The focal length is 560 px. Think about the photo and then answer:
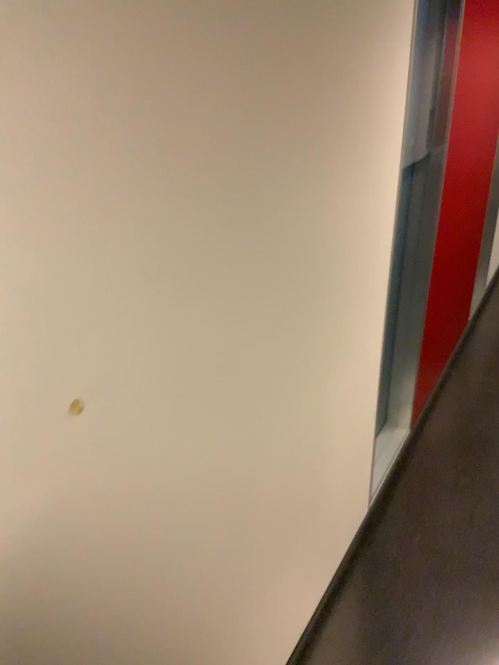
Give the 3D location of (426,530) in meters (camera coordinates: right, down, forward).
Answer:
(0.56, 0.65, 1.77)

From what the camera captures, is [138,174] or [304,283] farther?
[304,283]

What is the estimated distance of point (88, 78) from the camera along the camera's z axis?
0.47 meters

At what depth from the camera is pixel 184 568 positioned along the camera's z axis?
0.78 m

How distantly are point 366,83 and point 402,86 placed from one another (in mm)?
212

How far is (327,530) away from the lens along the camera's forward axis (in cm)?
138

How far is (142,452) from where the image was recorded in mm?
642

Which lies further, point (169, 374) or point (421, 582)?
point (421, 582)

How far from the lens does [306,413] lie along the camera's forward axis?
1.08 m

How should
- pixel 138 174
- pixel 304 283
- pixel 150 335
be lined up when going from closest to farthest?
pixel 138 174, pixel 150 335, pixel 304 283

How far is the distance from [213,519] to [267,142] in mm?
542

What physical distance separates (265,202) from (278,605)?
0.86 m

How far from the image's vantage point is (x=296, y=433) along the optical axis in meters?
1.06

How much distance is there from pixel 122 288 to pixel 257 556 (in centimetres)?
67

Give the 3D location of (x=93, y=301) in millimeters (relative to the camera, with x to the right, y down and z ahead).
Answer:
(-145, -22, 523)

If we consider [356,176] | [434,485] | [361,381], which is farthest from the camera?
[434,485]

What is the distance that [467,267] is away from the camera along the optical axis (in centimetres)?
231

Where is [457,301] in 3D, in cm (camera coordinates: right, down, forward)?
(91, -10, 243)

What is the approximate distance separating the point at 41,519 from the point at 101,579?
142mm

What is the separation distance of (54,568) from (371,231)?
920mm

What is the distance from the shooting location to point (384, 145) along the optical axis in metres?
1.17

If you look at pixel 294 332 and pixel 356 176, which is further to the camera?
pixel 356 176

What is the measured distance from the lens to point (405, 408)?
6.63 feet
